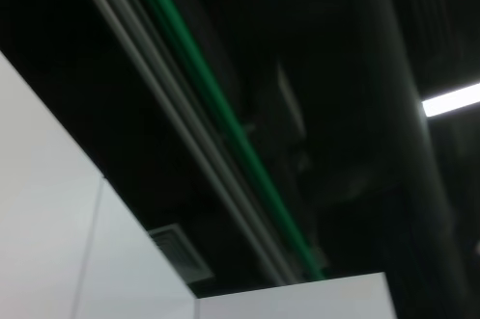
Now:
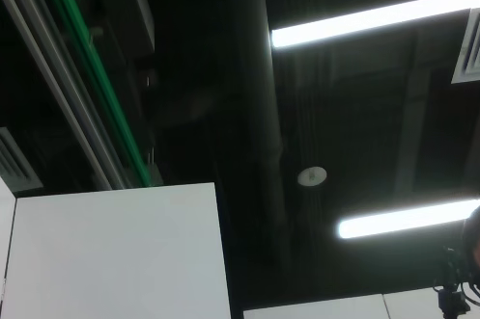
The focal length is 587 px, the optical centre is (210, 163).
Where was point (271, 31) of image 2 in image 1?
[423, 102]
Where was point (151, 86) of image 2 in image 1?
[304, 169]
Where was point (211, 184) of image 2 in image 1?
[381, 274]
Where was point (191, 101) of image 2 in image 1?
[348, 180]
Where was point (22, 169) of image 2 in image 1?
[193, 261]
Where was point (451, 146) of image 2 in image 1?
out of view
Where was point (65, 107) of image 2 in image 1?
[227, 201]
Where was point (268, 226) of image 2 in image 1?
[450, 303]
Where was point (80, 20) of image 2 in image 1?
[234, 120]
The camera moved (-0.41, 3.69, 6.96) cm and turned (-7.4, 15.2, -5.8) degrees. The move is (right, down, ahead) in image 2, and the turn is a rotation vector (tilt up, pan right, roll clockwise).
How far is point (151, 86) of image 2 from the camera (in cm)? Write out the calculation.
In image 1: (304, 169)
Lens distortion: small
Without the rotation = (304, 169) rotated by (7.4, -15.2, 5.8) degrees = (150, 94)
Parallax in y = 94 - 86 = 8 px, too small to triangulate
Depth ~ 283.0 cm
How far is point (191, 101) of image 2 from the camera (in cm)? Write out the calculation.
In image 1: (348, 180)
Lens distortion: small
Without the rotation = (348, 180) rotated by (7.4, -15.2, 5.8) degrees = (192, 110)
Parallax in y = 110 - 101 = 9 px, too small to triangulate
Depth ~ 288.6 cm
